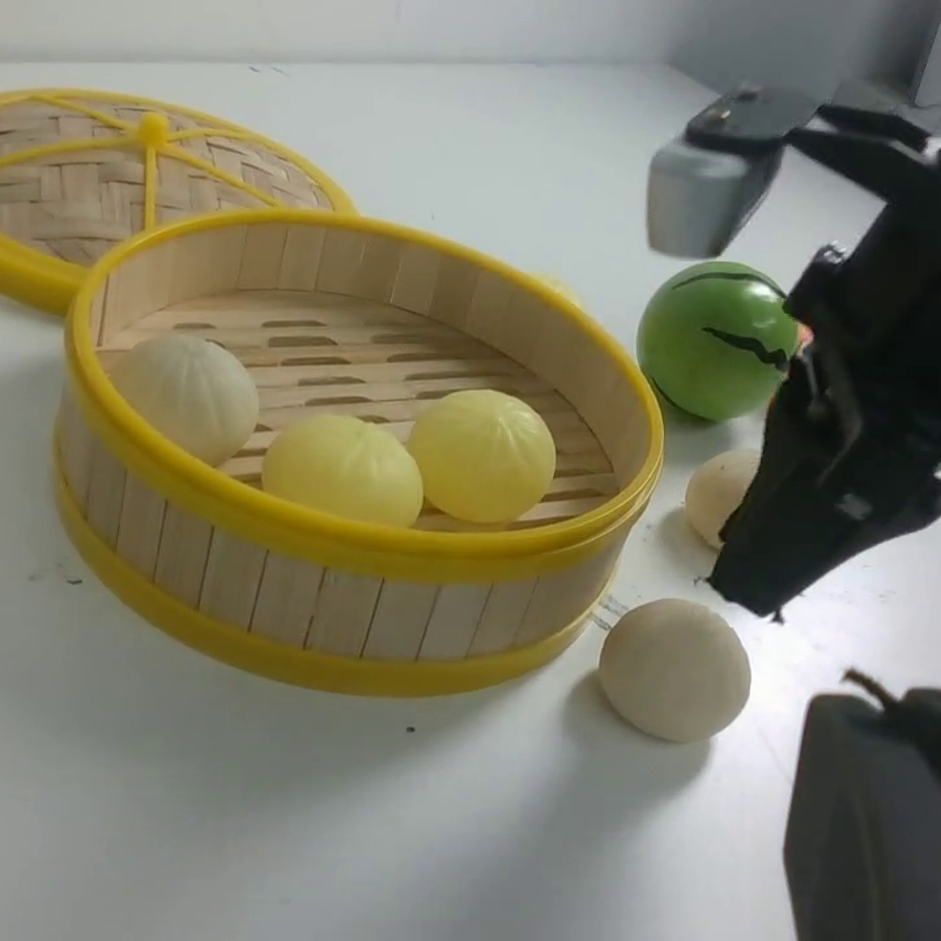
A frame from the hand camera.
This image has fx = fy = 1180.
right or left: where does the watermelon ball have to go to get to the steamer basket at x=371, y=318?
left
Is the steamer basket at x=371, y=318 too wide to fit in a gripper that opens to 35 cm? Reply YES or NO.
NO
